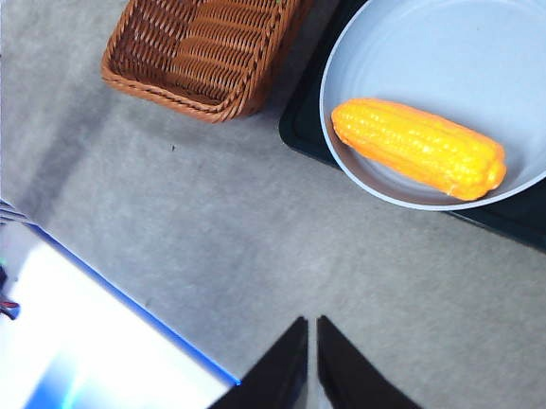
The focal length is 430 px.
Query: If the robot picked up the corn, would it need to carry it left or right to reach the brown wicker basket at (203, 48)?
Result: Left.
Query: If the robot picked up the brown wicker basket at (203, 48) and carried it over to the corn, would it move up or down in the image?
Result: Down.
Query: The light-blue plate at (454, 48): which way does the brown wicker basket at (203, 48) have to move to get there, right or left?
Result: Right.
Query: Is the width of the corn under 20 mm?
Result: Nope.
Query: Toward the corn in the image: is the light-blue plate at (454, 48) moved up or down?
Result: Down.
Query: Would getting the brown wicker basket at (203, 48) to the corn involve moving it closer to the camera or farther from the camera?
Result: Closer.
